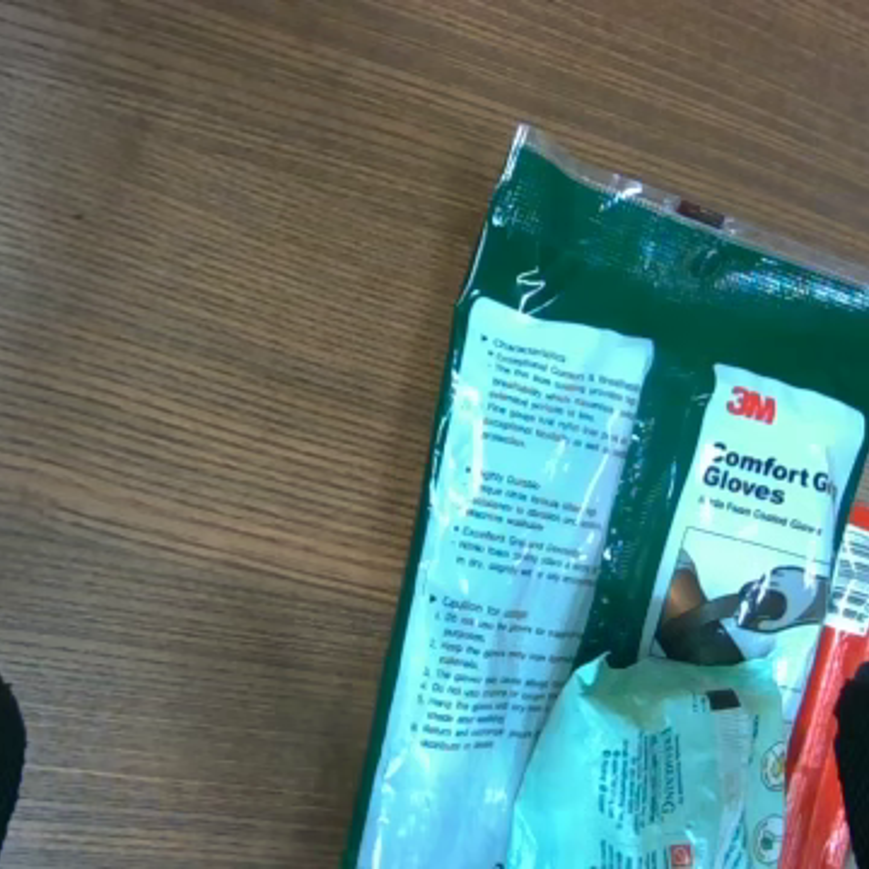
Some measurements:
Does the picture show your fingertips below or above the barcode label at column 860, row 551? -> Below.
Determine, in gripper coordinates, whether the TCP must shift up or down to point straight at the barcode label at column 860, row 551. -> Down.
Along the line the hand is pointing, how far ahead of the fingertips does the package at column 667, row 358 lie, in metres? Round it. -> 0.13 m.
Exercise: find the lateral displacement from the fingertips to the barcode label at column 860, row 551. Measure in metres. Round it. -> Right by 0.13 m.
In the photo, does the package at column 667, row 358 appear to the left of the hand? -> No.
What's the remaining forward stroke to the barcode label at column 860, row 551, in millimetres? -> 128 mm.
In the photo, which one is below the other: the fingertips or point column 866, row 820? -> Point column 866, row 820.
